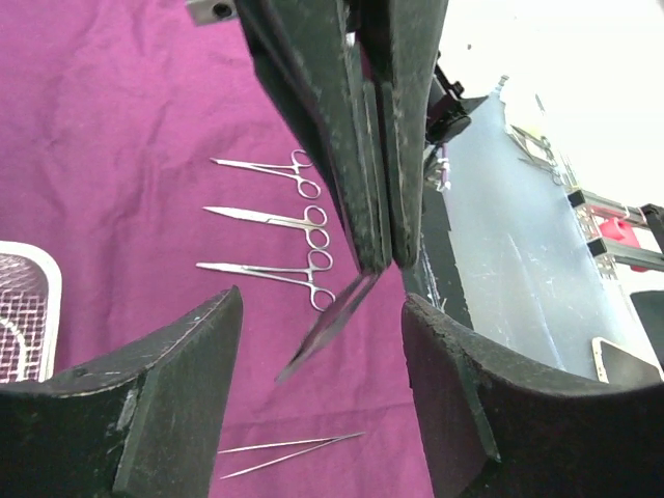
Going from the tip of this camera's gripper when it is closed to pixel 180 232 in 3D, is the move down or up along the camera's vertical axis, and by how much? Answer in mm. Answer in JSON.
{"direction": "up", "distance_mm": 35}

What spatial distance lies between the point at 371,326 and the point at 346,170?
35.1cm

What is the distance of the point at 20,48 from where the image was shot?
14.07 inches

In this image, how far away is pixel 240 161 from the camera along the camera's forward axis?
42.7 centimetres

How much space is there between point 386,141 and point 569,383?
0.190ft

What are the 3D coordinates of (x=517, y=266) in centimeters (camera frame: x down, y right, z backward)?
(2.2, 29.1, -61.0)

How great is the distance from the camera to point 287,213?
43.1 cm

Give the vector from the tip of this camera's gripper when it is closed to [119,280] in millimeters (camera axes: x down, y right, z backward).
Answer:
(4, -158, -168)

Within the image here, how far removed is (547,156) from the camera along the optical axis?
2.686 ft

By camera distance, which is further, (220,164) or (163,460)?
(220,164)

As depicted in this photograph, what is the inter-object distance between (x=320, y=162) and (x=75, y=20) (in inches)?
16.73

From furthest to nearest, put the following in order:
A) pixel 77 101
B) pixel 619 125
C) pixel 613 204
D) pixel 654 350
pixel 619 125 → pixel 613 204 → pixel 654 350 → pixel 77 101

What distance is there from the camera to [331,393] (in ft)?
1.21

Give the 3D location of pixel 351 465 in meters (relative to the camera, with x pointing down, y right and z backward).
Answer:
(0.184, 0.024, -0.348)

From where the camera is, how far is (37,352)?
0.27 metres

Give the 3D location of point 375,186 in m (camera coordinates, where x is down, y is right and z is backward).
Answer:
(-0.015, 0.012, -0.092)

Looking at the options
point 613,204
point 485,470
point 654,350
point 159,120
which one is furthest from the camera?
point 613,204

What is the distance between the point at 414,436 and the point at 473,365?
35.2cm

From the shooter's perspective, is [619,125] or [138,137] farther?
[619,125]

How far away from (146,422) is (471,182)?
0.64 m

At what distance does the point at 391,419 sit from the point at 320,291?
141 mm

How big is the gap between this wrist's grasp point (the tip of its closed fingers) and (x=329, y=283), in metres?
0.27

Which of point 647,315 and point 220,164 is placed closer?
point 220,164

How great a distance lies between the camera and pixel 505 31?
1.295ft

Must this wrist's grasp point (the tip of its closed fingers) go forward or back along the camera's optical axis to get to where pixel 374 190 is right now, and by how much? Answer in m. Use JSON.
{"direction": "back", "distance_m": 0.057}

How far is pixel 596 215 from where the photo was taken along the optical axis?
819 millimetres

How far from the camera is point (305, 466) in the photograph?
1.079 feet
